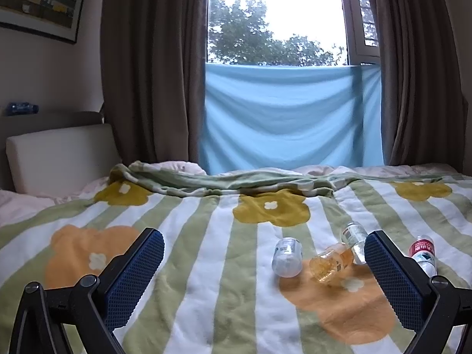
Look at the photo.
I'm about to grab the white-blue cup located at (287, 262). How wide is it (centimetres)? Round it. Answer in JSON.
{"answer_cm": 6}
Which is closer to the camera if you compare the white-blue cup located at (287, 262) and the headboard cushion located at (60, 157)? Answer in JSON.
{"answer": "white-blue cup"}
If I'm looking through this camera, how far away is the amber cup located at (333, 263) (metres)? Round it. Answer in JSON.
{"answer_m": 0.41}
